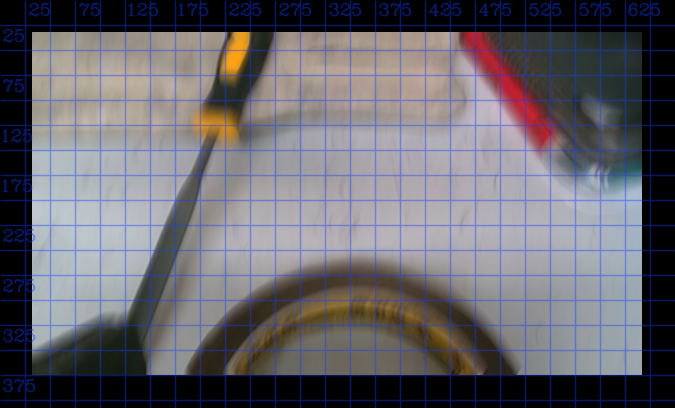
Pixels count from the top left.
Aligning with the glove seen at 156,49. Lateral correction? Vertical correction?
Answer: 9.9 cm left, 1.3 cm up
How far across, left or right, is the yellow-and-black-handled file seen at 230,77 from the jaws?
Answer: 6.2 cm left
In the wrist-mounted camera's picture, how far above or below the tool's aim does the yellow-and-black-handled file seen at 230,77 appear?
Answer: 0.8 cm up
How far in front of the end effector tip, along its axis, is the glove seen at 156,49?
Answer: 14.5 cm
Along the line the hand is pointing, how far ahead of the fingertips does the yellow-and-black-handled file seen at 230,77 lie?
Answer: 12.3 cm
